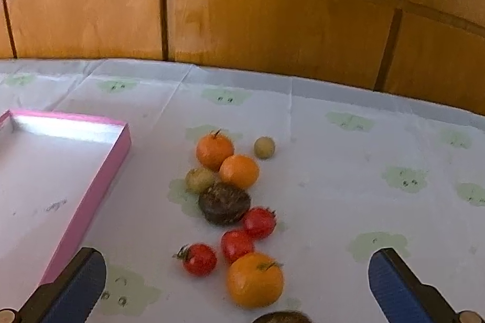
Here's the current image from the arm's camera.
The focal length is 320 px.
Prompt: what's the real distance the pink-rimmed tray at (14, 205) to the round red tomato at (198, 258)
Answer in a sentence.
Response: The round red tomato at (198, 258) lies at a distance from the pink-rimmed tray at (14, 205) of about 19.6 centimetres.

